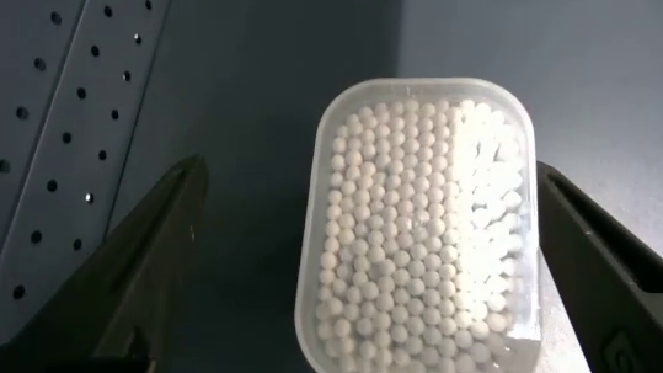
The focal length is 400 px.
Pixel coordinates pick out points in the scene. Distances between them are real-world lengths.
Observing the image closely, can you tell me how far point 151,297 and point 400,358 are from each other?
5.9 centimetres

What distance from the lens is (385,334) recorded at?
99 mm

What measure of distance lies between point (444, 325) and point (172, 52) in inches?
9.81

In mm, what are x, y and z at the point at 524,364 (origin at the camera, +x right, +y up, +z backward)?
(45, -42, -94)

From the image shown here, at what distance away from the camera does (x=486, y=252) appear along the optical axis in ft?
0.330

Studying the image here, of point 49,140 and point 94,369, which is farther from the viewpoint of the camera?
point 49,140

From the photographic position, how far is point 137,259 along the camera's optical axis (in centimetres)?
8.5

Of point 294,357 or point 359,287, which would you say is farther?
point 294,357

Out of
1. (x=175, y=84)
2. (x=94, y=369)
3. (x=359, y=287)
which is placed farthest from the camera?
(x=175, y=84)

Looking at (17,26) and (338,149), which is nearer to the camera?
(338,149)

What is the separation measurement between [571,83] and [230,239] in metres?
0.182

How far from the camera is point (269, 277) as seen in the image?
20.0cm

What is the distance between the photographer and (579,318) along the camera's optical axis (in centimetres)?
9.3

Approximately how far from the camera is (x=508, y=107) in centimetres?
10.7

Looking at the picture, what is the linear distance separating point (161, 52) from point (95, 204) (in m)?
0.110

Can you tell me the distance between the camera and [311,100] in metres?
0.225

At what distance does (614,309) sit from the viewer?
0.081m

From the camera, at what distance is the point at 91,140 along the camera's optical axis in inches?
9.14

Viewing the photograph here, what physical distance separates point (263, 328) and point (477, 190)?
0.432 ft

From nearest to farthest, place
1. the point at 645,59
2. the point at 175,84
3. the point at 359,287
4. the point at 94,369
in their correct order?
1. the point at 94,369
2. the point at 359,287
3. the point at 645,59
4. the point at 175,84

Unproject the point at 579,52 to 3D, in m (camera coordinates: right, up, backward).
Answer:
(0.118, 0.064, -0.191)

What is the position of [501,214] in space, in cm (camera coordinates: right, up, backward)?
(4.3, -0.7, -10.2)

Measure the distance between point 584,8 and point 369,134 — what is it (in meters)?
0.159
